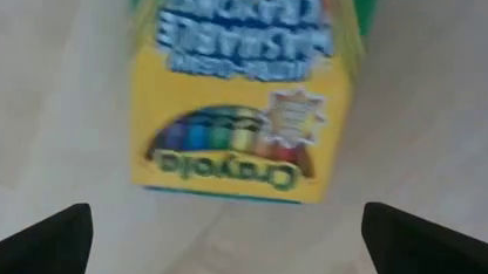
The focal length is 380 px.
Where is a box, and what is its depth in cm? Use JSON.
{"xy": [245, 70], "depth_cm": 11.8}
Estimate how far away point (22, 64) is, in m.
0.153
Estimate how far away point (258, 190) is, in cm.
13.8
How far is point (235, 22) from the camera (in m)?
0.111
